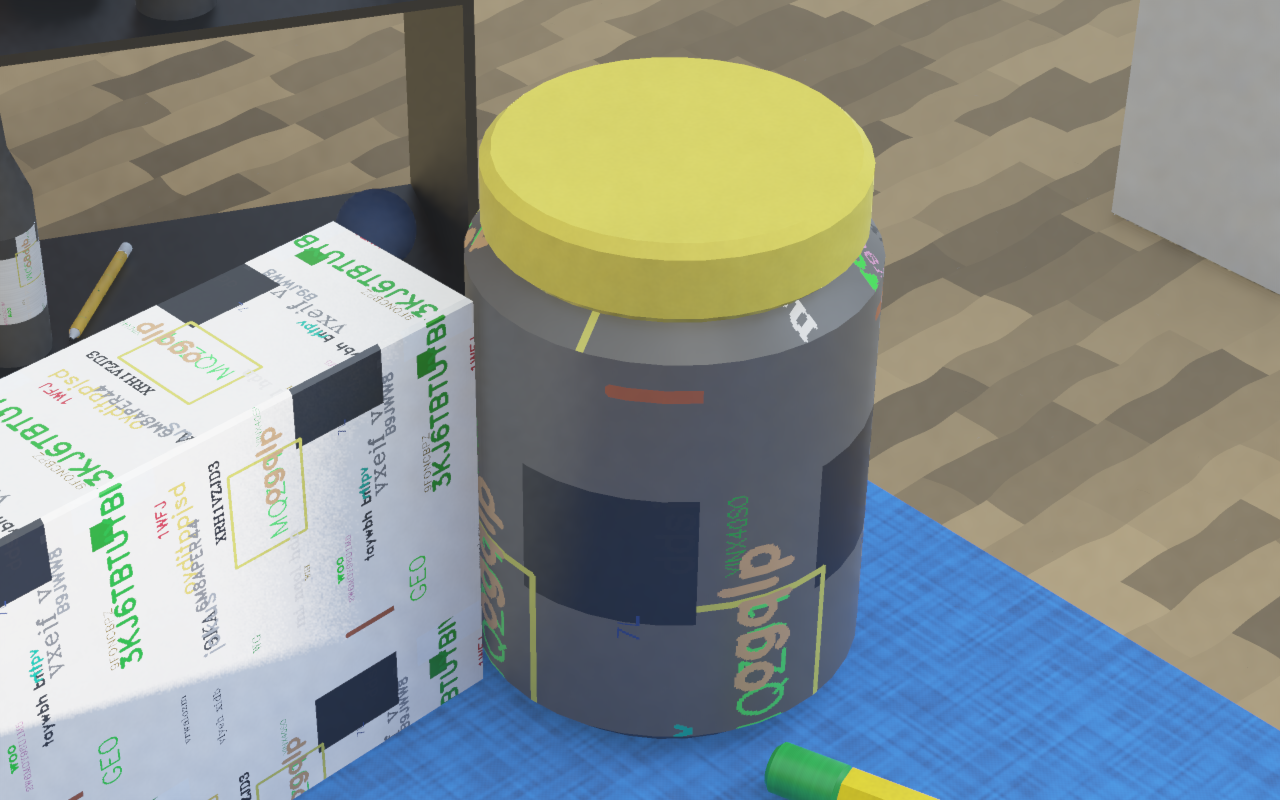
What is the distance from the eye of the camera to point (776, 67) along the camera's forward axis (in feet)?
8.224

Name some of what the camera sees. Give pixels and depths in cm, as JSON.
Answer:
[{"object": "jar", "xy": [673, 392], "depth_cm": 42.8}]

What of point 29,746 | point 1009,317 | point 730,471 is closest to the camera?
point 29,746

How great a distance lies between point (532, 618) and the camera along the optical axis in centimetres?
46.7

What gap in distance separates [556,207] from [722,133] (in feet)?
0.121

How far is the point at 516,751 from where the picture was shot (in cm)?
47.6

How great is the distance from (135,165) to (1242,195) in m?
0.953

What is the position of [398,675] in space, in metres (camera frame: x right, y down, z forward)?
(-0.043, 0.049, 0.472)

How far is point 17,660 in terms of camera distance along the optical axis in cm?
40.0

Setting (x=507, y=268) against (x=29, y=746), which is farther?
(x=507, y=268)

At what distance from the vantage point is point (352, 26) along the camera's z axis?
8.409ft

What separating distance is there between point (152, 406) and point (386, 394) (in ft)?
0.133

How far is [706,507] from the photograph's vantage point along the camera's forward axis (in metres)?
0.442

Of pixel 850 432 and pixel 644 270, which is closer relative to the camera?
pixel 644 270

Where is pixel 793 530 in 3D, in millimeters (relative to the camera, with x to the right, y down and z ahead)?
(26, 22, 453)

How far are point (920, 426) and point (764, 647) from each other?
1581mm

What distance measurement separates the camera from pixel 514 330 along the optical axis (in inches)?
17.15

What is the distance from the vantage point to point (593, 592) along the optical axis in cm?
45.6
